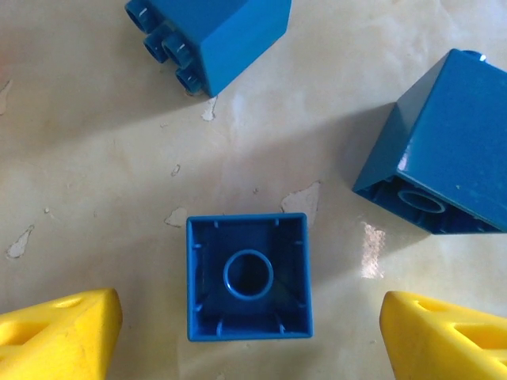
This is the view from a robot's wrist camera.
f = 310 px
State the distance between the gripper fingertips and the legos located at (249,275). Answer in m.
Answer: 0.01 metres
